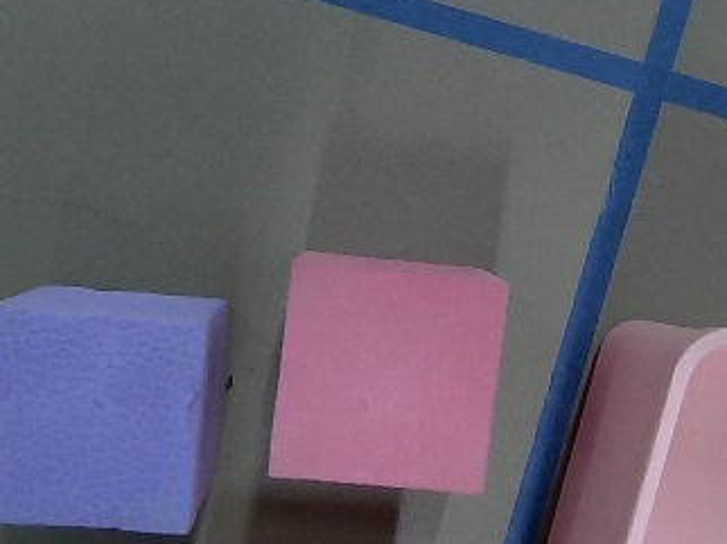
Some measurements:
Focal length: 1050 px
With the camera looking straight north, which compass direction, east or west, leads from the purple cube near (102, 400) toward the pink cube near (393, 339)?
east
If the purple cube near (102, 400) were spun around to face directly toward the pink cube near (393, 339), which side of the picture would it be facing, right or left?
right
